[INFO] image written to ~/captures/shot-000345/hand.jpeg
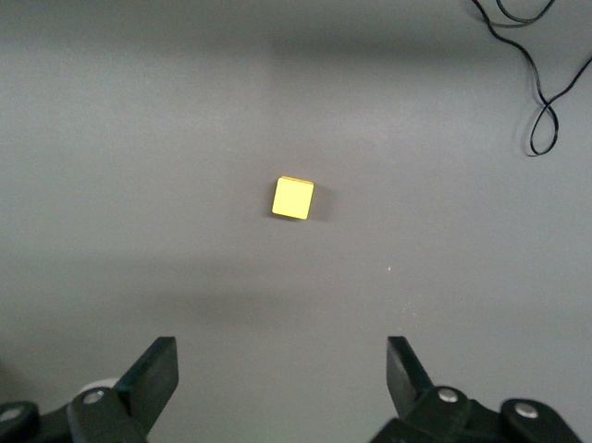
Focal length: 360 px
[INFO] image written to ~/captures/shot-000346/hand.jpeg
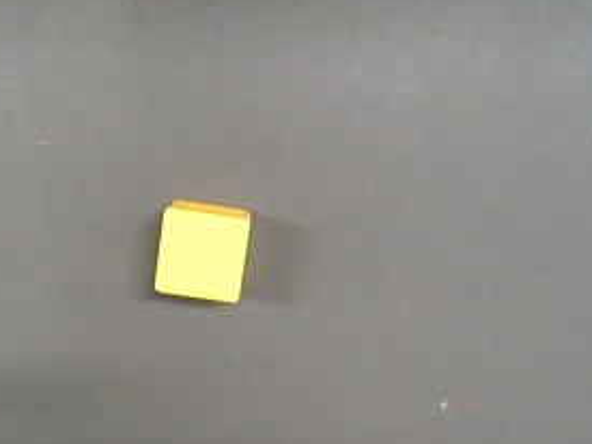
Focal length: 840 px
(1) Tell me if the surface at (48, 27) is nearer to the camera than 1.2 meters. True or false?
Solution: true
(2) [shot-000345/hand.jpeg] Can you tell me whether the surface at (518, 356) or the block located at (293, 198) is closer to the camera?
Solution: block located at (293, 198)
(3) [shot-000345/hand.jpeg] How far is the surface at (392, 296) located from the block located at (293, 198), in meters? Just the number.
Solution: 0.230
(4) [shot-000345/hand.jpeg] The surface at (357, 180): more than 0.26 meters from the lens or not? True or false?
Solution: true
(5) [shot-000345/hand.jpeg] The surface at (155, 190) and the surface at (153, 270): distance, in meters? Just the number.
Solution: 0.130
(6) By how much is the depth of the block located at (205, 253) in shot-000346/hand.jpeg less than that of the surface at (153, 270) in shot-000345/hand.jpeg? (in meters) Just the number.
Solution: 0.092
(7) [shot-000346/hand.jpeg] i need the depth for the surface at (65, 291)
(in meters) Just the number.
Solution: 0.531
